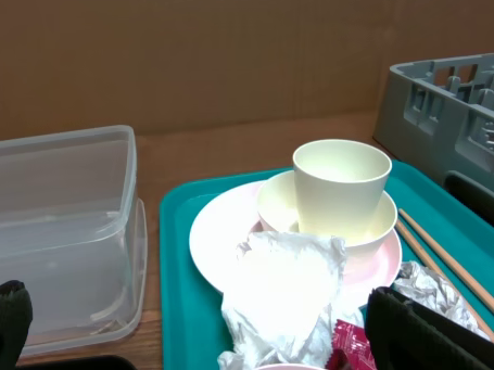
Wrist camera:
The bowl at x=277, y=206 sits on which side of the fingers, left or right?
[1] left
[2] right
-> [2]
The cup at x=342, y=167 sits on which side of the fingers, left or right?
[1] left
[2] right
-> [2]
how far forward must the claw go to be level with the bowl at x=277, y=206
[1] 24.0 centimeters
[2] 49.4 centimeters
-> [1]
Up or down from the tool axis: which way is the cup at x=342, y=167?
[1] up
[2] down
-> [2]
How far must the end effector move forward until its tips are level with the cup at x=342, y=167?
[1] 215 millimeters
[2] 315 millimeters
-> [1]
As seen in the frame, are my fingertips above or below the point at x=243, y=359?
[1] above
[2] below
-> [1]
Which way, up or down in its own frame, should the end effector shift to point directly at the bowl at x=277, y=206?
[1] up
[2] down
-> [2]
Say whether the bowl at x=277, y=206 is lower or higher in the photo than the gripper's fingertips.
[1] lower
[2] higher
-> [2]
